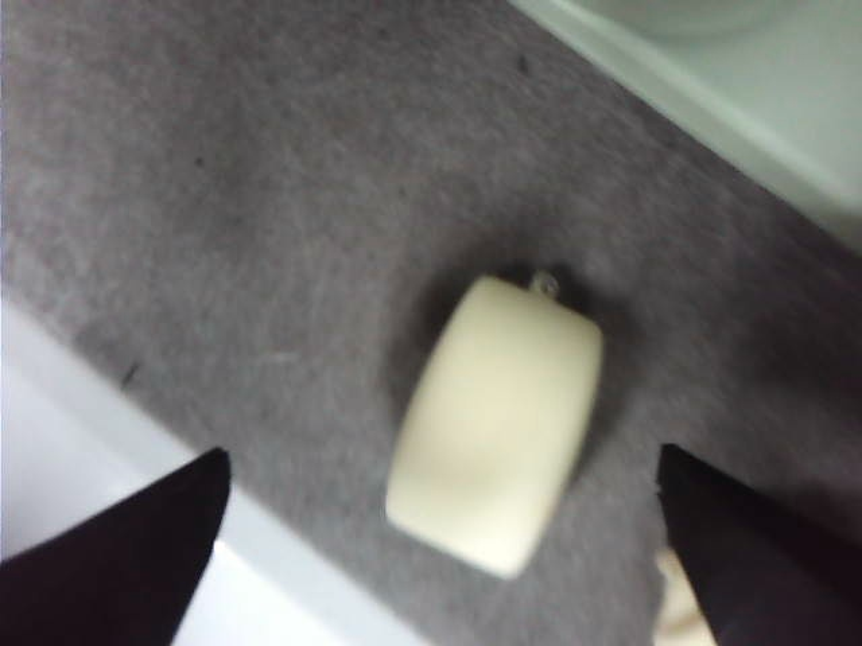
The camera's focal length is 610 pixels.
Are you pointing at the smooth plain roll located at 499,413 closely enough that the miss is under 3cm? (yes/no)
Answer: yes
